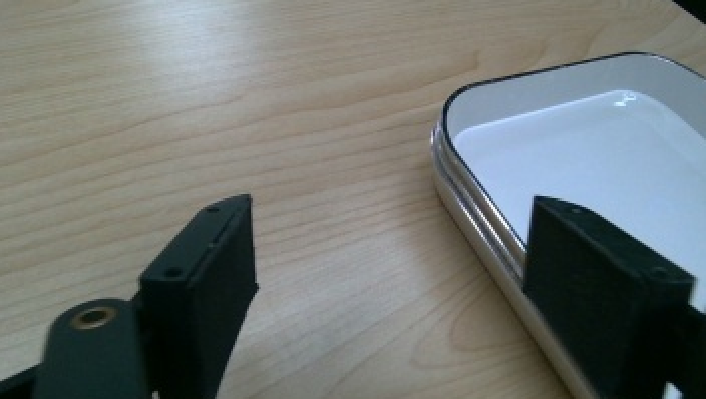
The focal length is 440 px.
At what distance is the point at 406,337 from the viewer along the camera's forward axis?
0.143 m

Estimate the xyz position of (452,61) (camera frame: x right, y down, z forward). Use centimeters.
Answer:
(5.4, -7.5, 23.5)

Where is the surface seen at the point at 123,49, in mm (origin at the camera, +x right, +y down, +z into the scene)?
(-105, -69, 198)

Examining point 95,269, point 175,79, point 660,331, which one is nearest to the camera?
point 660,331

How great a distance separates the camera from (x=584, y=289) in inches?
3.16

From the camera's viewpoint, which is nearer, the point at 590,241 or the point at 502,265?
the point at 590,241

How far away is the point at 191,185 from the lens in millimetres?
163

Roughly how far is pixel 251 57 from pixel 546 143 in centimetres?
14.5

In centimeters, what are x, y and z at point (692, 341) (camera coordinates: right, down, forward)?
(5.2, 2.2, 6.6)

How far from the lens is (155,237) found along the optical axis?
148 mm

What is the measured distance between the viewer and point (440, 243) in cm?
16.7

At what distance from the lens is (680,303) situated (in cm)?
6.6

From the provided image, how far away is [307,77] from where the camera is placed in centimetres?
20.8

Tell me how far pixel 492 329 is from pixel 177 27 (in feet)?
0.647

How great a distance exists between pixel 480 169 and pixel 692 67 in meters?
0.202

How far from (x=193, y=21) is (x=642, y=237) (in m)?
0.230

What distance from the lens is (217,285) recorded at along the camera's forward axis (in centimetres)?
7.7

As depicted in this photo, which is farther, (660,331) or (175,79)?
(175,79)

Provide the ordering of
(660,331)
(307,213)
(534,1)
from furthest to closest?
(534,1)
(307,213)
(660,331)

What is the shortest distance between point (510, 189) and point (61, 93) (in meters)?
0.189

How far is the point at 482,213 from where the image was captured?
5.78 inches

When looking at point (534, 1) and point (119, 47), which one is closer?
point (119, 47)

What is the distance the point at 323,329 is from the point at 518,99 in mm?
132
